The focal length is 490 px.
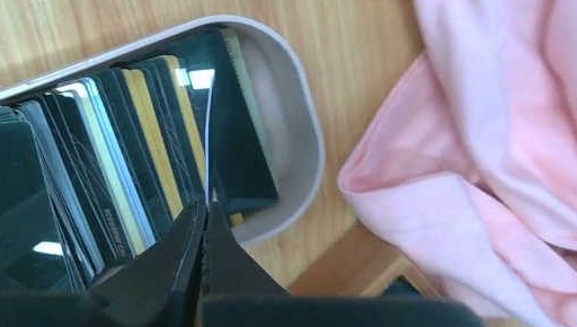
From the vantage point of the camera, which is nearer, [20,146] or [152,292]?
[152,292]

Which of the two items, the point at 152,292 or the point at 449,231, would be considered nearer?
the point at 152,292

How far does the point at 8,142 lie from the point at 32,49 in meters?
0.053

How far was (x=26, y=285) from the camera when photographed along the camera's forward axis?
20.3 centimetres

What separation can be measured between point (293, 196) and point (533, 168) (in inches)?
5.34

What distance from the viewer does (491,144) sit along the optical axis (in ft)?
0.859

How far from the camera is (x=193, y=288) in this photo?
3.32 inches

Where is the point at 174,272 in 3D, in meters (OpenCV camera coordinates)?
(-0.021, 0.020, 0.088)

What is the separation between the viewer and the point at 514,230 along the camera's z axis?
278 mm

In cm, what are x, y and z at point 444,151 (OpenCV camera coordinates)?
(8.3, -0.7, 27.5)

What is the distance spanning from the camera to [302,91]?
0.715ft

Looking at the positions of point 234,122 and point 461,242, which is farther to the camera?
point 461,242

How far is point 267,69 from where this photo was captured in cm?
23.4

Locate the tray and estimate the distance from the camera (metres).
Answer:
(307, 138), 0.232 metres

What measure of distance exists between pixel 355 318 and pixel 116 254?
0.203 metres

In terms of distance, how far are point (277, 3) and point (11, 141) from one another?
14.1 cm

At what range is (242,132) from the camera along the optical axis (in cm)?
21.6

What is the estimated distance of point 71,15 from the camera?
8.26 inches

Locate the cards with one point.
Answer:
(88, 164)
